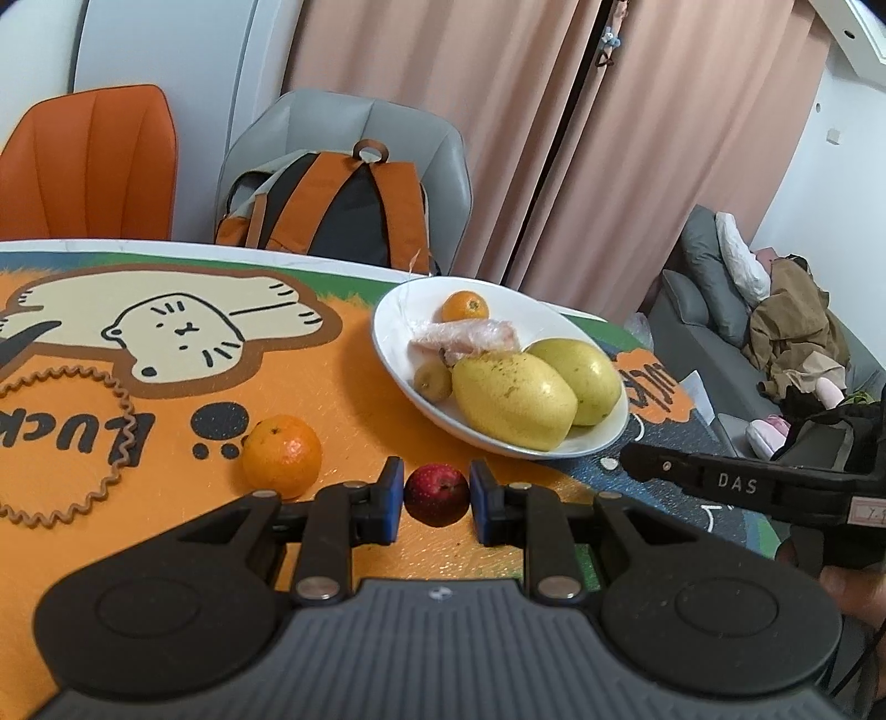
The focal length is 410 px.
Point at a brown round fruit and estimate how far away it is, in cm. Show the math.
Location: (432, 381)
Edges: (420, 365), (447, 397)
Span in pixels = sqrt((447 - 420)^2 + (397 - 365)^2) = 42 px
True span ≈ 2.8 cm
Distance from the camera = focal length * true span / span in pixels = 410 * 2.8 / 42 = 27.3 cm
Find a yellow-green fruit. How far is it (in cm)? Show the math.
Location: (512, 398)
Edges: (452, 376), (574, 417)
Span in pixels = sqrt((574 - 452)^2 + (417 - 376)^2) = 129 px
True span ≈ 7.9 cm
Distance from the camera = focal length * true span / span in pixels = 410 * 7.9 / 129 = 25.1 cm
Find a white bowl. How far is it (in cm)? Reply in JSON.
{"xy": [413, 301], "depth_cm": 33.1}
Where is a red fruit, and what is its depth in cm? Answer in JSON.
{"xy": [435, 493], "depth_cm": 12.7}
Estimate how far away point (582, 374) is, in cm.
26.7
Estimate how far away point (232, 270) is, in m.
0.352
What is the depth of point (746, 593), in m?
0.047
